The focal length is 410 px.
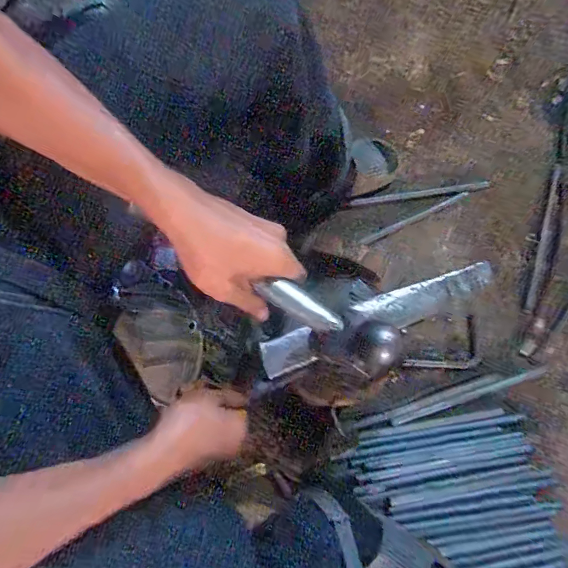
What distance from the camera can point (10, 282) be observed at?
31.8 cm

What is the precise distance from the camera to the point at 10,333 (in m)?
0.318

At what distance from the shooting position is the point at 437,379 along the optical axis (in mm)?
818

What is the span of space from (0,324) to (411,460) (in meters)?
0.709

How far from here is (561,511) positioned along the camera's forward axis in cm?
75.1

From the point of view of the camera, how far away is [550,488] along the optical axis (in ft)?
2.519

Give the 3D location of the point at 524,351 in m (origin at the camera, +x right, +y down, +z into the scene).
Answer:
(0.496, 0.138, 0.843)

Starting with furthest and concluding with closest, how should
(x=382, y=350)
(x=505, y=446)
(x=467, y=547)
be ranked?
(x=505, y=446) > (x=467, y=547) > (x=382, y=350)

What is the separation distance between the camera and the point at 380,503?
72.4cm

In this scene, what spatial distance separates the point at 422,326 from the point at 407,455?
0.811ft

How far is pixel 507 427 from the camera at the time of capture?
0.810m

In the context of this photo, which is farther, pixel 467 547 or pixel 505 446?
pixel 505 446

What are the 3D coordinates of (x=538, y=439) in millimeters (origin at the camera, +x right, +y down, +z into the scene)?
(499, 305, 802)

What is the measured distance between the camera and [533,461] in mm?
789

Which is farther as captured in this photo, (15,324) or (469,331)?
(469,331)

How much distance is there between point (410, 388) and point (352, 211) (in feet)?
1.233

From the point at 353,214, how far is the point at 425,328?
0.273m

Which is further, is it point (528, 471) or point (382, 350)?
point (528, 471)

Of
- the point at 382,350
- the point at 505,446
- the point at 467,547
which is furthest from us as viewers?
the point at 505,446

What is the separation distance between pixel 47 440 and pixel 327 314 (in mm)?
247

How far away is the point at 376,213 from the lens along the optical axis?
86.0 centimetres

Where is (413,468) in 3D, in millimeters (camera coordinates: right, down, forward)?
(242, 344, 763)

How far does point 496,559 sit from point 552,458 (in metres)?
0.219
